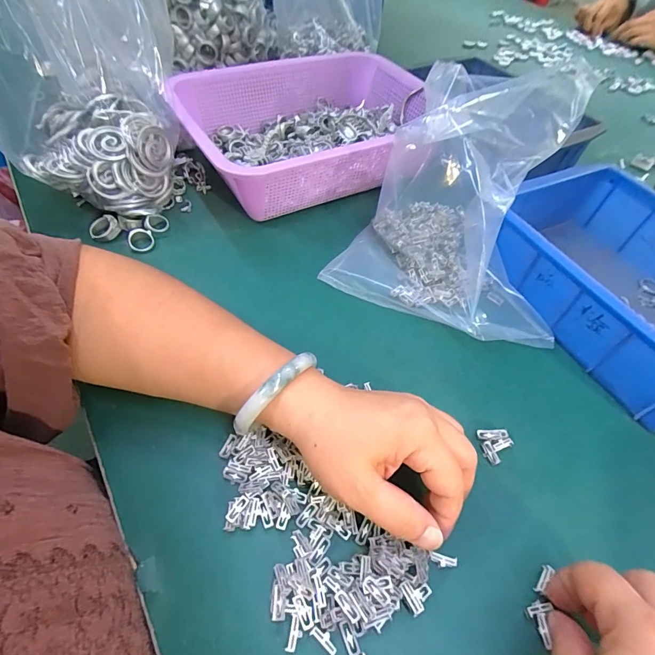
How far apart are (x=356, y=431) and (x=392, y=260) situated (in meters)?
0.232

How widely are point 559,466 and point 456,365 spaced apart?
10.2cm

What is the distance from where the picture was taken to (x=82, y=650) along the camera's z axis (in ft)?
0.562

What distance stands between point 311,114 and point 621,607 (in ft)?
1.797

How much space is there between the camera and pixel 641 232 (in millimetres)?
397

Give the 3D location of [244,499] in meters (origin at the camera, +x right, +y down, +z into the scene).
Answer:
(-0.052, 0.109, 0.242)

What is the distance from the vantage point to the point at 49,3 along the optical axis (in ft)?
0.935

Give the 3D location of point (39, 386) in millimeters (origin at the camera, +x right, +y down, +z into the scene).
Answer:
(-173, 35, 229)

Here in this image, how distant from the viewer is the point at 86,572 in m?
0.191

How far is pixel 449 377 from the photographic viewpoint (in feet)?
1.038

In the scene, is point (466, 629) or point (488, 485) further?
point (488, 485)

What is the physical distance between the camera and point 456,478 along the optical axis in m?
0.207

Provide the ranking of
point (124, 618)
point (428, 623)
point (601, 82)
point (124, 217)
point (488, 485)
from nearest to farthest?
point (124, 618)
point (428, 623)
point (488, 485)
point (124, 217)
point (601, 82)

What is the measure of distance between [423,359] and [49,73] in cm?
39.1

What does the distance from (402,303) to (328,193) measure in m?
0.159

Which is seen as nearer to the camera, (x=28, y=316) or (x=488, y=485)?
(x=28, y=316)

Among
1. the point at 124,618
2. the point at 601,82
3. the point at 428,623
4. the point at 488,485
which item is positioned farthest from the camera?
the point at 601,82

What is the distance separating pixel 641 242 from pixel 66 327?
0.522 meters

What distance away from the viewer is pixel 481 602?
226mm

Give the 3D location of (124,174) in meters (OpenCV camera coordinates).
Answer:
(-0.192, -0.145, 0.361)

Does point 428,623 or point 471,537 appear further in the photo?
point 471,537

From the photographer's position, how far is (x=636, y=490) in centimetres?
27.3

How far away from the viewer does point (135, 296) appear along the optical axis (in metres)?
0.249
